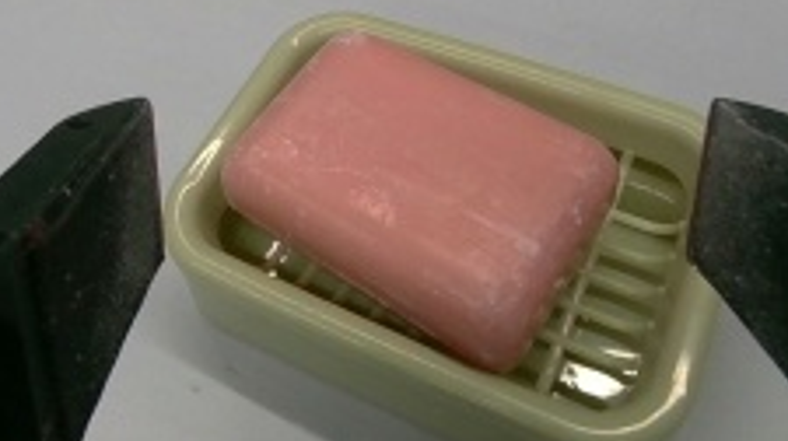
Input: gripper aperture needed for the soap dish? Answer in meters.
Output: 0.120 m
Input: Tell me how wide the pink soap bar is. Answer in meters.
Output: 0.052 m wide.
Input: Please, the length of the pink soap bar? Answer in meters.
Output: About 0.076 m.
